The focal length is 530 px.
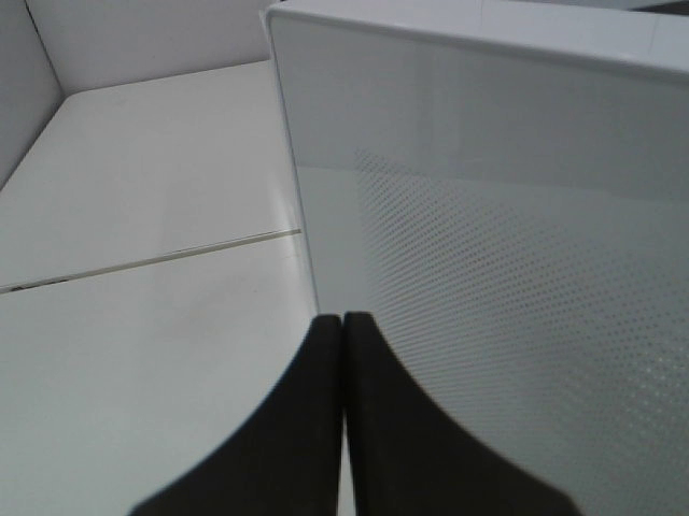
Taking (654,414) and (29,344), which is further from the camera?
(29,344)

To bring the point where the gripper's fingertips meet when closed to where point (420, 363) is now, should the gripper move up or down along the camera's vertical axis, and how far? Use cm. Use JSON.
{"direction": "down", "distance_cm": 2.3}

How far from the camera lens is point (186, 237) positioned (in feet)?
1.792

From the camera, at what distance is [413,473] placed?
6.3 centimetres

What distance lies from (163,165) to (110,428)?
1.353 ft

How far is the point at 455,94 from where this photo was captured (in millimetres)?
149

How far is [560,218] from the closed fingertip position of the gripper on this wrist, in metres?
0.070

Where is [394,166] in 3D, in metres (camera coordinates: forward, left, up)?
(0.182, -0.018, 0.024)

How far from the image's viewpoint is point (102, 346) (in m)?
0.426

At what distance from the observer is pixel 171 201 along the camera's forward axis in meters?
0.613

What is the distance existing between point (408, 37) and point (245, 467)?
127 mm

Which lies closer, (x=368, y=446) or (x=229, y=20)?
(x=368, y=446)

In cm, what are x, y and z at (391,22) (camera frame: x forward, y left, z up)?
(15.9, -1.5, 6.3)

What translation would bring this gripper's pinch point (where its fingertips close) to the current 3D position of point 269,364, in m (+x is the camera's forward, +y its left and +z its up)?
(0.269, 0.053, -0.064)

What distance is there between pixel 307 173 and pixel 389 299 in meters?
0.064

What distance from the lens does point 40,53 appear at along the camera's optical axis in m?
0.898

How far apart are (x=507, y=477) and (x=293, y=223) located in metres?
0.491

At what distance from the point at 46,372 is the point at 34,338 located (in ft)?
0.159

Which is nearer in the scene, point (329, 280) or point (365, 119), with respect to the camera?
point (365, 119)

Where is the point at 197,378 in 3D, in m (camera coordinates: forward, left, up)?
(0.387, 0.105, -0.105)

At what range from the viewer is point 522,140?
139 millimetres

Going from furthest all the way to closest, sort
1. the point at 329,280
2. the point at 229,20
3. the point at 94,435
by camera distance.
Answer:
the point at 229,20
the point at 94,435
the point at 329,280

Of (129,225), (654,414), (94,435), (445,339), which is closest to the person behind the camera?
(654,414)

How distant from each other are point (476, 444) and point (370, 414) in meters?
0.016

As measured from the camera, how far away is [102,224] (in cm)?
58.8

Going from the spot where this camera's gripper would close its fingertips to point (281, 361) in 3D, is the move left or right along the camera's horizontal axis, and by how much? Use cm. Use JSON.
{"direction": "left", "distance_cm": 4.5}

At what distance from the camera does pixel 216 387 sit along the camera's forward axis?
1.240ft
